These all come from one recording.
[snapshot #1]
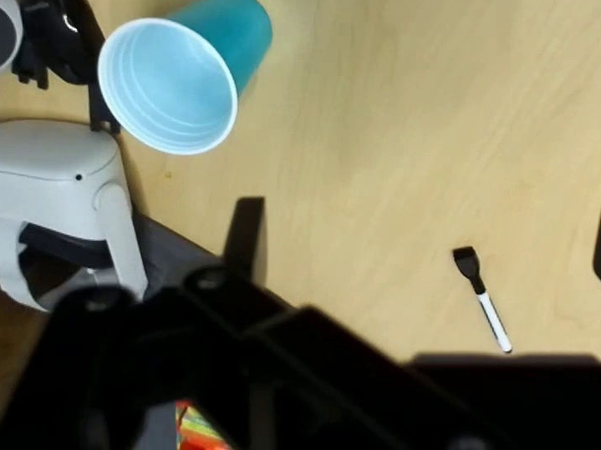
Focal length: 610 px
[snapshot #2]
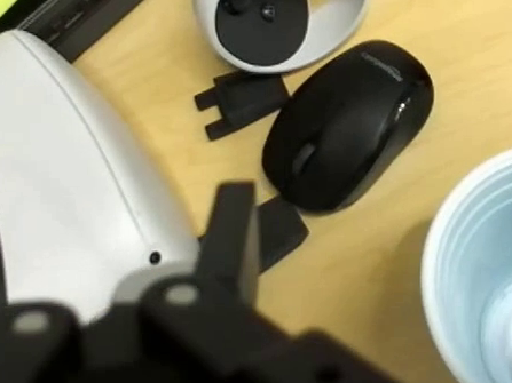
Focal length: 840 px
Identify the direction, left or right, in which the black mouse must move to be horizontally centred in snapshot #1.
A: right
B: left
A
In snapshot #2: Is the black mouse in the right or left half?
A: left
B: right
B
